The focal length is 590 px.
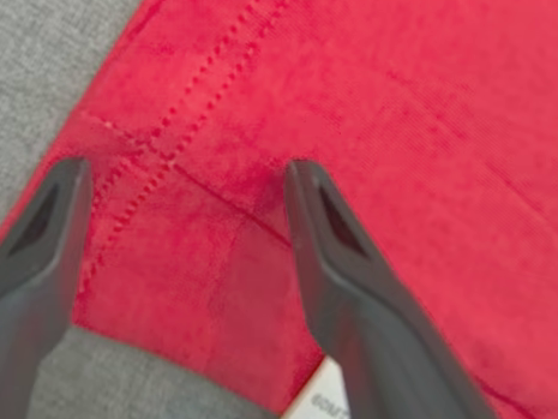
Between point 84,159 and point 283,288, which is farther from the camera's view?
point 283,288

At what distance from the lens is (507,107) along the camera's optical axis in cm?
13.0

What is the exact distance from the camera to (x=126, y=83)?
3.75 inches

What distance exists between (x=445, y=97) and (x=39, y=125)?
0.261ft

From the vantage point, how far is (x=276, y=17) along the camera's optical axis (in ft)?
0.349

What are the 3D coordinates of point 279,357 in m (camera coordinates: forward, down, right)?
(0.115, 0.027, 0.000)

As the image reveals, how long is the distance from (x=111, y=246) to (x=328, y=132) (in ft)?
0.149

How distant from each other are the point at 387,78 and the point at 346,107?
1.1cm

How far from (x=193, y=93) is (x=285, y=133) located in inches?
0.75

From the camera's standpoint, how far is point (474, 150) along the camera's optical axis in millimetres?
127

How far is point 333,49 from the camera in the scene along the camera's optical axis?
11.2 centimetres

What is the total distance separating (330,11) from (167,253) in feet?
0.179

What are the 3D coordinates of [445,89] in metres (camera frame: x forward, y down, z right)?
(0.123, -0.024, 0.033)

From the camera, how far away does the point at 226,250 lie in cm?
10.8

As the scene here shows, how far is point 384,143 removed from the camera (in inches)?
4.65

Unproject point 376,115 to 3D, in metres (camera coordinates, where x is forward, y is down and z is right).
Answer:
(0.117, -0.018, 0.018)

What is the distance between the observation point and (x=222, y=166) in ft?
0.345

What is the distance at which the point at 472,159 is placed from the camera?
12.7 cm

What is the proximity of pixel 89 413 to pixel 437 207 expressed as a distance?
0.076 meters
